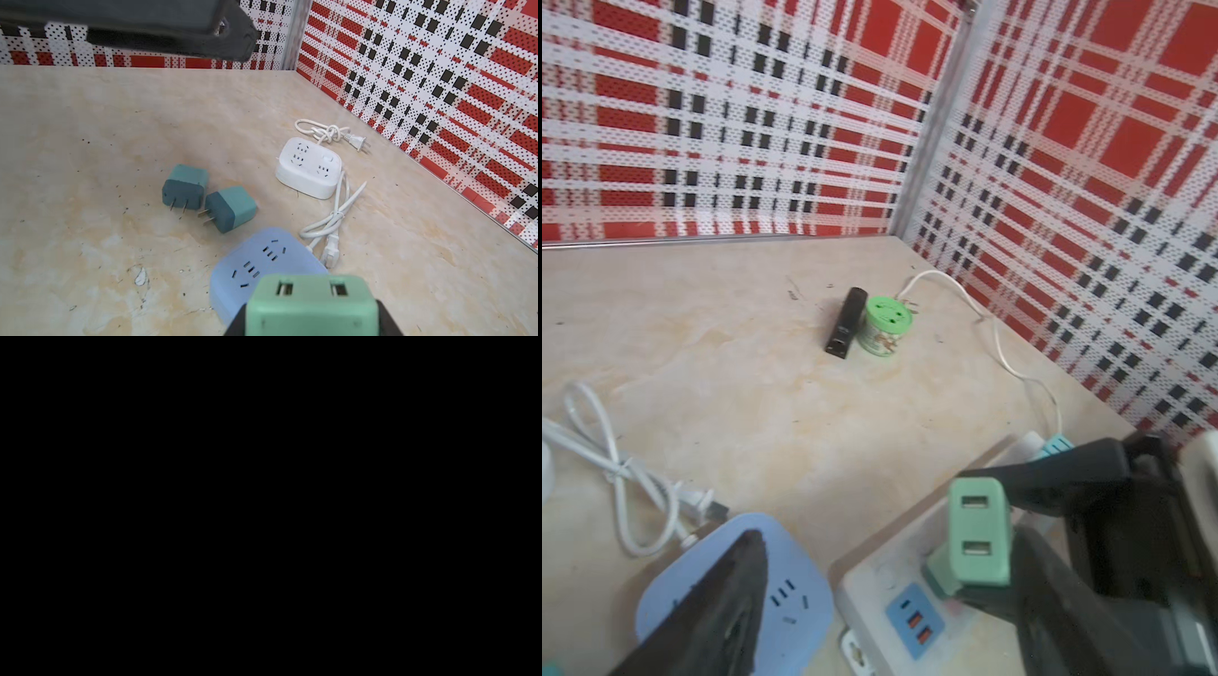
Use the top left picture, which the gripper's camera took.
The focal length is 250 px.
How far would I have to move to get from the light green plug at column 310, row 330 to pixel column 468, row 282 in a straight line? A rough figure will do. 0.38 meters
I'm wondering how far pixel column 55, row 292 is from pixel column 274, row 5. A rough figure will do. 0.72 meters
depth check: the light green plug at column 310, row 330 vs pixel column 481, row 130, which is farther pixel column 481, row 130
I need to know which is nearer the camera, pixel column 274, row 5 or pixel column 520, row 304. pixel column 520, row 304
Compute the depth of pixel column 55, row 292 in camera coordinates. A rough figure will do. 0.23 meters
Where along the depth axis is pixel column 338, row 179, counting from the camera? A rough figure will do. 0.37 meters
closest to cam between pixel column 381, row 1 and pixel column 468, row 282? pixel column 468, row 282
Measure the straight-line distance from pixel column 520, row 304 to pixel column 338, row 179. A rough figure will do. 0.30 meters
